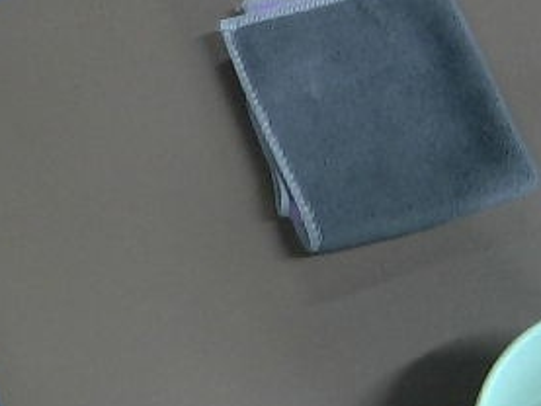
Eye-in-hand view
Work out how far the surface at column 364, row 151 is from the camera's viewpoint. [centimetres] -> 44.2 cm
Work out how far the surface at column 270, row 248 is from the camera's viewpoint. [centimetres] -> 43.4 cm
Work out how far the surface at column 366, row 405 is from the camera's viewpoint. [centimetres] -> 41.0 cm
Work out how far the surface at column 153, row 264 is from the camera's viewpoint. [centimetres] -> 42.5 cm
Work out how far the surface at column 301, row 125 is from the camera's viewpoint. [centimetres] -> 44.5 cm
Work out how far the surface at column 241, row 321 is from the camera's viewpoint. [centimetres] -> 41.9 cm
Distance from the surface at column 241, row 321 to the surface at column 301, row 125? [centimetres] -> 10.0 cm
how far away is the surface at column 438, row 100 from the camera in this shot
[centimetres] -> 45.7 cm
